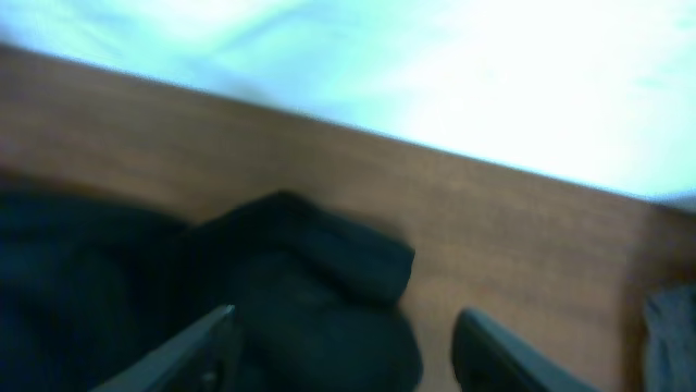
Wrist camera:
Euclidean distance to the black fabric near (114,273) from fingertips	11.0 inches
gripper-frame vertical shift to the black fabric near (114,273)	down by 4.4 inches
